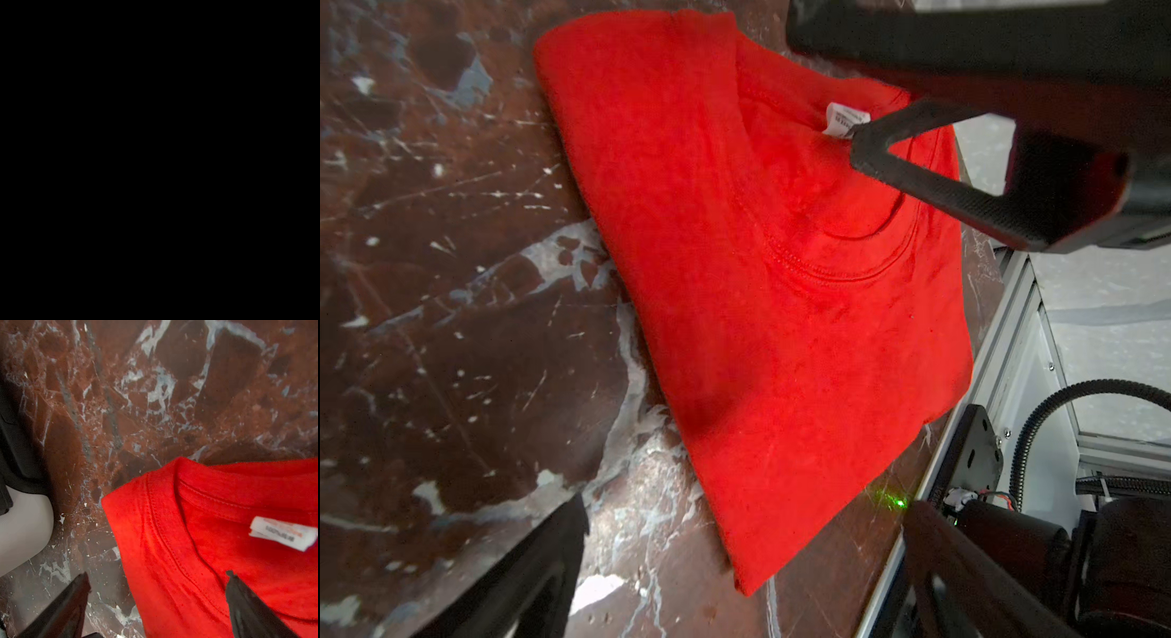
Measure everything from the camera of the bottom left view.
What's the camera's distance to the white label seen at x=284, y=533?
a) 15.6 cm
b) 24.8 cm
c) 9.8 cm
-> c)
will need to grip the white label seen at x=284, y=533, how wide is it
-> 1.2 cm
